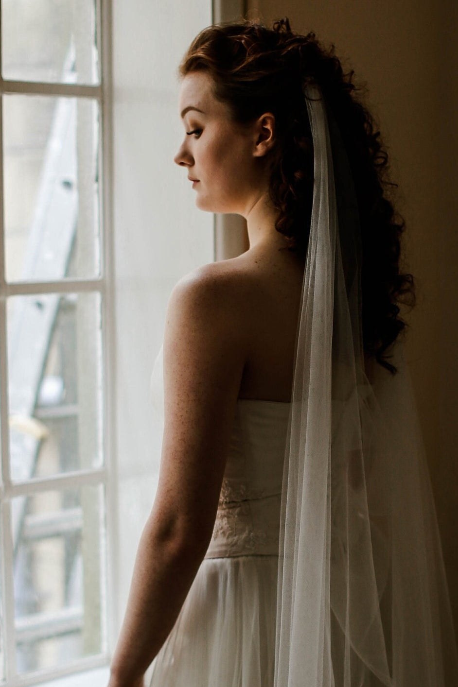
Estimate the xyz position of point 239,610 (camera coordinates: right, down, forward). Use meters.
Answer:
(0.01, 0.38, 1.59)

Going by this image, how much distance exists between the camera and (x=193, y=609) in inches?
63.8

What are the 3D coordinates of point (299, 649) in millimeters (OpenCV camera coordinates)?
(89, 392, 1433)

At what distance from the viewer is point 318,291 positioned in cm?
149

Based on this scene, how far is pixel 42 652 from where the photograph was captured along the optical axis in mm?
2166

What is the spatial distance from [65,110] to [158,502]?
2.98 ft

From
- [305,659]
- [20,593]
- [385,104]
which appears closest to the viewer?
[305,659]

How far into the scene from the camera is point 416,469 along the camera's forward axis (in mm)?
1678

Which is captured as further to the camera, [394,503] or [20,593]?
[20,593]

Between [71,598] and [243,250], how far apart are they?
79cm

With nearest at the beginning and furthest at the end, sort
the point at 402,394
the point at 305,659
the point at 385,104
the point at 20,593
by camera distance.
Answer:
the point at 305,659, the point at 402,394, the point at 385,104, the point at 20,593

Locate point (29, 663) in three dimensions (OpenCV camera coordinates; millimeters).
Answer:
(-420, 676, 2399)

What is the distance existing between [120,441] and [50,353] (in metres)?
1.36

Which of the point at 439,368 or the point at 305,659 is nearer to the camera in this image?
the point at 305,659

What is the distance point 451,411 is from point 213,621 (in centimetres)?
84

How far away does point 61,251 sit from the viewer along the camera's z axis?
2.82 meters

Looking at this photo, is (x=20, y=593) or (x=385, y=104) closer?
(x=385, y=104)

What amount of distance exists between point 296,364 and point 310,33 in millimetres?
490

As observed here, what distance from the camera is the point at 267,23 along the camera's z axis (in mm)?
1870

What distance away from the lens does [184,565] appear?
152cm

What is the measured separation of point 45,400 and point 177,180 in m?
1.74

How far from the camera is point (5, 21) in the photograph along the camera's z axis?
1.99 meters

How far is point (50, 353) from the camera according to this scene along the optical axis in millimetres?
3319
